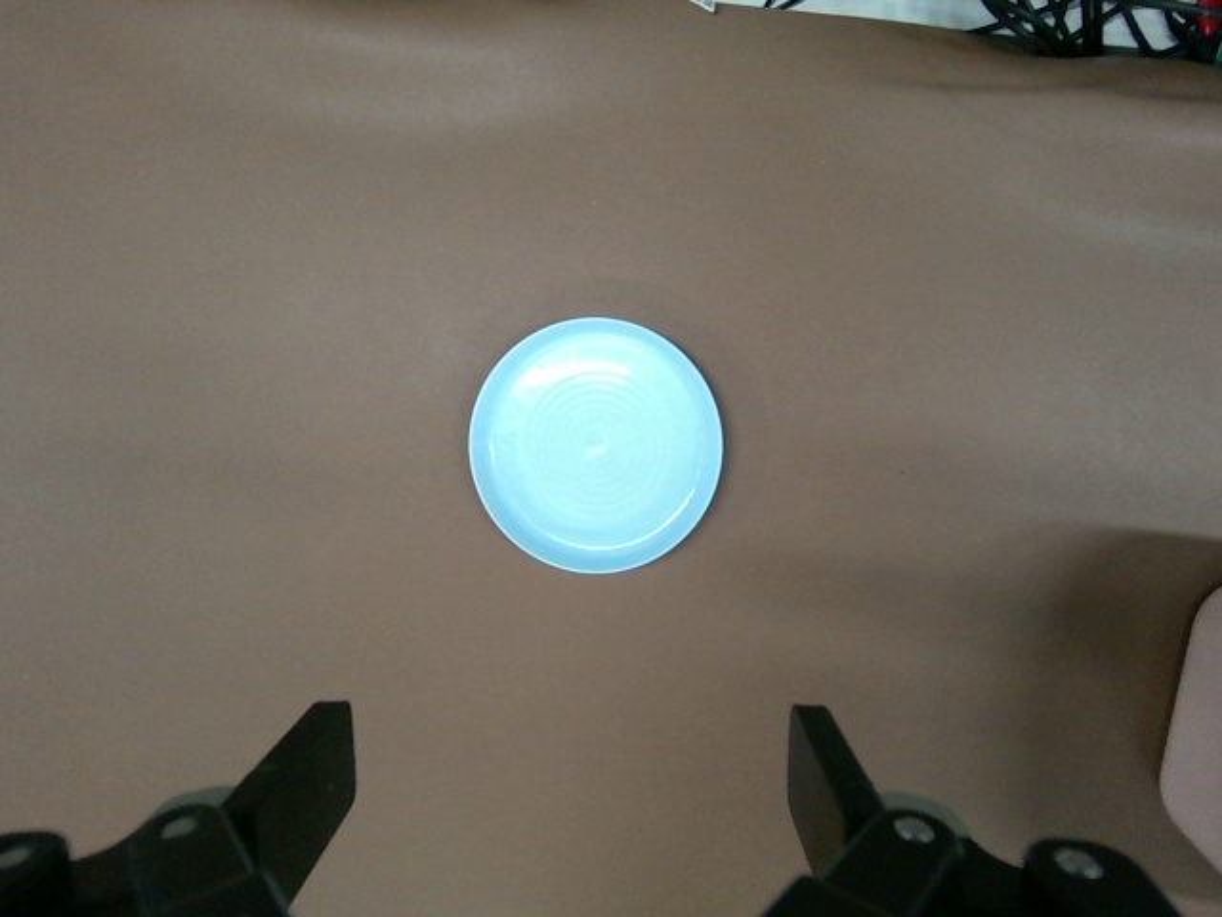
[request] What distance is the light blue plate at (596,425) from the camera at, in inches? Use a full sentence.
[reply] The distance from the camera to the light blue plate at (596,425) is 21.7 inches.
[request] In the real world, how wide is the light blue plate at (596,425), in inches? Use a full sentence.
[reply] From the image, the width of the light blue plate at (596,425) is estimated at 7.3 inches.
